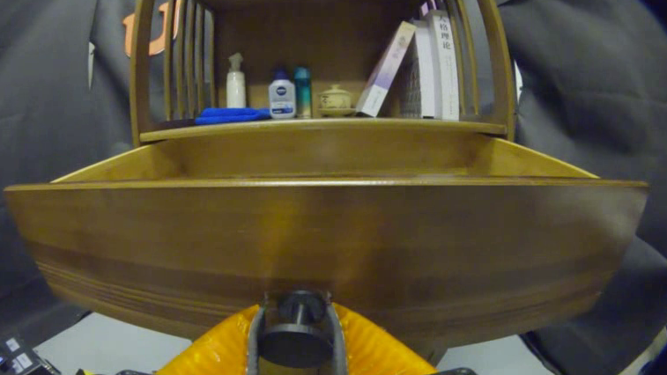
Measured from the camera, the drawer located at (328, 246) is 0.15 metres away.
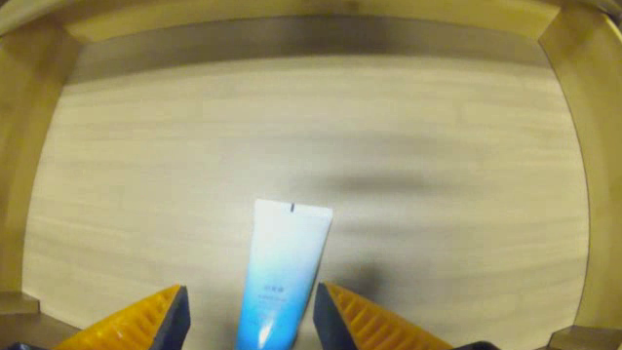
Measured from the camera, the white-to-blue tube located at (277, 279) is 0.17 metres away.
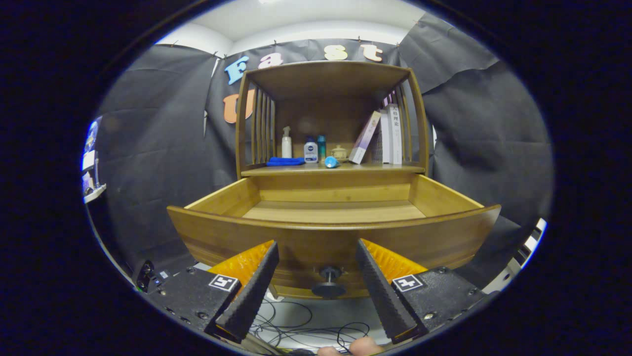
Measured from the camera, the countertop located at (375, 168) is 0.40 metres away.
